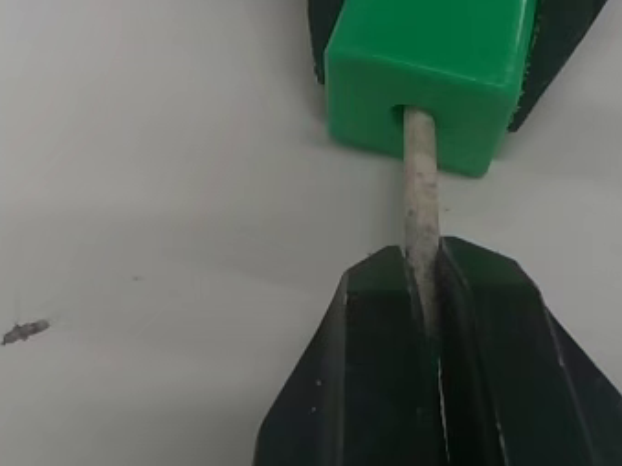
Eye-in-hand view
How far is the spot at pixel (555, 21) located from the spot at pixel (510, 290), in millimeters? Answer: 62
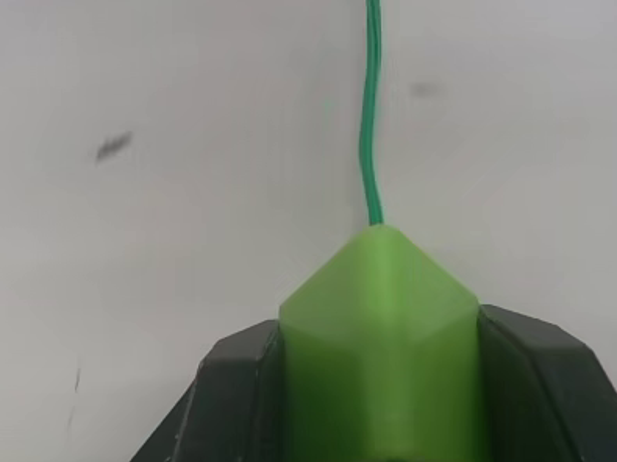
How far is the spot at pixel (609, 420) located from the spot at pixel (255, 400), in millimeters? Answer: 38
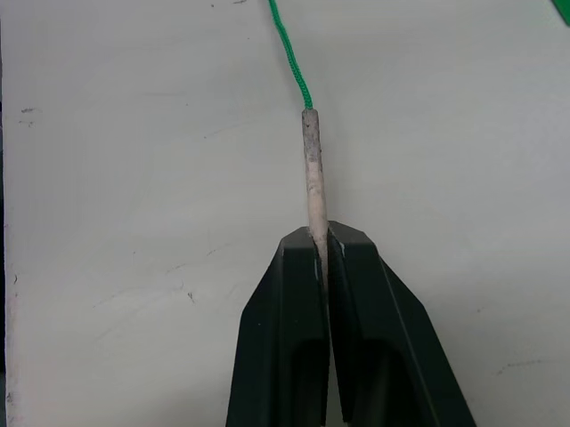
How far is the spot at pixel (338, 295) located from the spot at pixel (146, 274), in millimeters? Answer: 64
